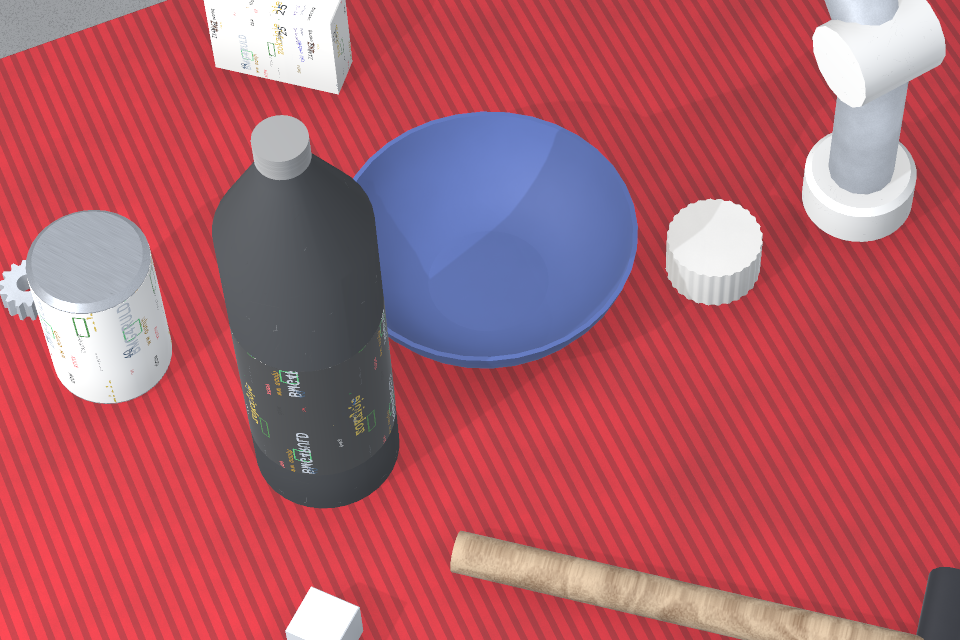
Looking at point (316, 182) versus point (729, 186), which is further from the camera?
point (729, 186)

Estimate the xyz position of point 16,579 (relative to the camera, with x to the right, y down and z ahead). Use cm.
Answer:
(-27.5, 15.4, 161.6)

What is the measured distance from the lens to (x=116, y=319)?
1604mm

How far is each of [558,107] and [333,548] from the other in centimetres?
35.5

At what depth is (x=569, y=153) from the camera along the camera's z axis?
172.0 cm

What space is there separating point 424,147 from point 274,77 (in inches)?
5.59

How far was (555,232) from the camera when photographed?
173.1 cm

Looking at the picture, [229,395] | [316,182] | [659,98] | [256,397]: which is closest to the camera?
[316,182]

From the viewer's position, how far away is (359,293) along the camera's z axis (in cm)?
147.1

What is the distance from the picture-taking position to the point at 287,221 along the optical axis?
1420mm

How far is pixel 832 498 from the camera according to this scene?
162.9cm

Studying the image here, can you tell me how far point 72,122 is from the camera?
180.1 cm

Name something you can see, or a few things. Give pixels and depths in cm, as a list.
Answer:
- cap (713, 251): 169.0 cm
- can (100, 306): 159.1 cm

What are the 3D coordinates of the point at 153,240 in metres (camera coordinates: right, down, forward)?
(-0.209, -0.051, 1.747)

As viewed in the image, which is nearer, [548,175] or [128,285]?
[128,285]

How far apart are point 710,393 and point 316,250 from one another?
340 mm

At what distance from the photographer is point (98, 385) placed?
165.8 centimetres

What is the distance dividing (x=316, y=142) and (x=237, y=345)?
11.58 inches
